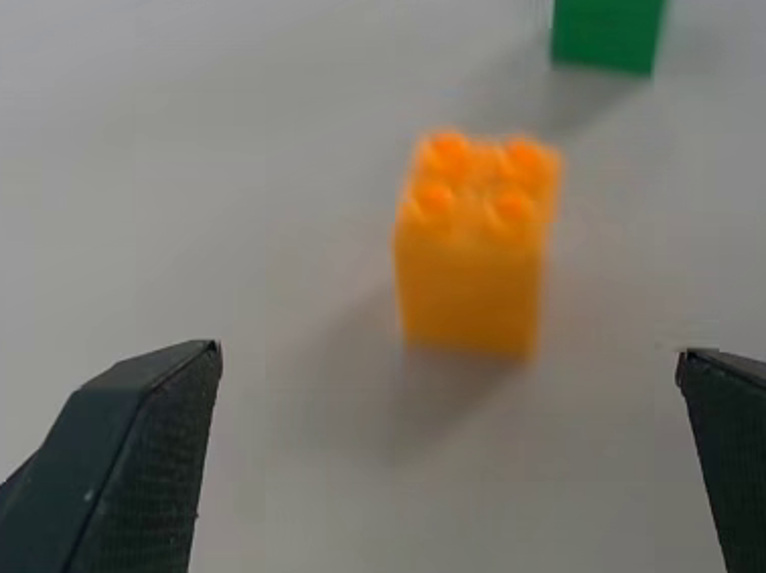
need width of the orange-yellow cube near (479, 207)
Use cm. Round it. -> Around 3 centimetres across.
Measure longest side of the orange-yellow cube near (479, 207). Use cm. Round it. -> Around 5 centimetres long.
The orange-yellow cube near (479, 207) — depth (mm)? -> Roughly 174 millimetres.
